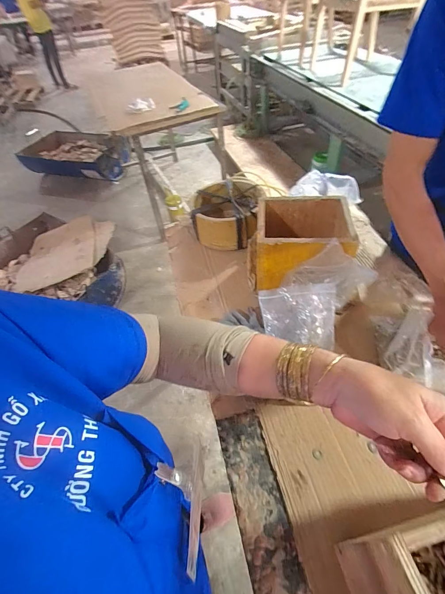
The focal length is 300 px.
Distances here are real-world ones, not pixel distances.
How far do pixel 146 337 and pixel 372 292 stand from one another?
0.635 m

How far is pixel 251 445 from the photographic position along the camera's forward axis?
1.795 ft

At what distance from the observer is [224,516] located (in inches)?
44.38

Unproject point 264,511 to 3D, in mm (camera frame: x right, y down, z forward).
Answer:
(67, 342, 481)

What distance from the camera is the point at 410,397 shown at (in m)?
0.230

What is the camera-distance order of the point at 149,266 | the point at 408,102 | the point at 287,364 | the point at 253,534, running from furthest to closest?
the point at 149,266, the point at 408,102, the point at 253,534, the point at 287,364

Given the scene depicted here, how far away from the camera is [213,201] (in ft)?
3.104

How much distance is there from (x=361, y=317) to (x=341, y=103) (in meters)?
2.014

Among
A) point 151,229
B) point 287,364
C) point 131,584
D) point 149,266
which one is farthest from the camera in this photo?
point 151,229

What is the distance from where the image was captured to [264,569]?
1.428 feet

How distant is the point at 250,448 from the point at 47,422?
16.92 inches

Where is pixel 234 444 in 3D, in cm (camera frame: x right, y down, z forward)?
(2.1, 26.9, 55.1)

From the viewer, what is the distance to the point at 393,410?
227 mm

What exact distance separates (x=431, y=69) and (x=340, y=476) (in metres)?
0.712

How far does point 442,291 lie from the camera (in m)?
0.547

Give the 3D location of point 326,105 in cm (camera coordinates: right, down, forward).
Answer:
(76.8, -142.0, 223.5)

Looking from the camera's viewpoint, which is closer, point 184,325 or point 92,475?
point 92,475

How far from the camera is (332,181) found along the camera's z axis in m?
0.872

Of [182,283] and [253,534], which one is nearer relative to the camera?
[253,534]

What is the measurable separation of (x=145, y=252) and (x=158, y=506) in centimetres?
220.1

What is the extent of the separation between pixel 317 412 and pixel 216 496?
85.5 cm

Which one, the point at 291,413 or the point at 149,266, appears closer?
the point at 291,413

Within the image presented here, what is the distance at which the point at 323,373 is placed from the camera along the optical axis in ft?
0.861
